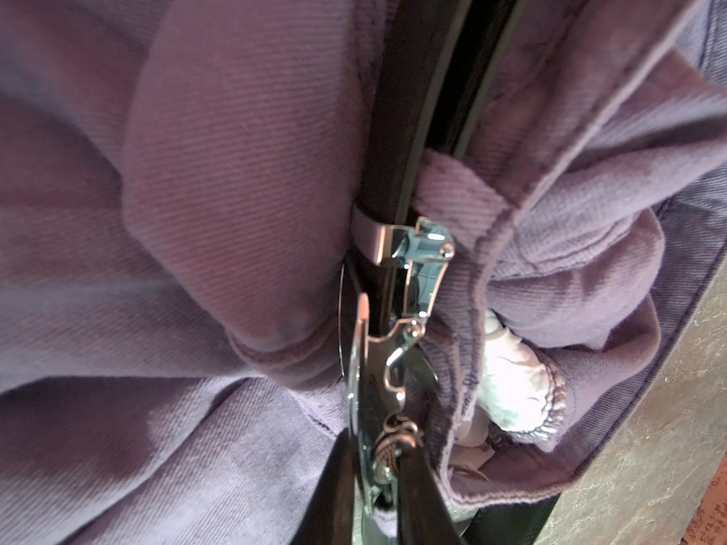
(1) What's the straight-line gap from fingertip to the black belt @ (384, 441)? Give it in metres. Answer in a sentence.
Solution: Right now, the black belt @ (384, 441) is 0.017 metres from the gripper tips.
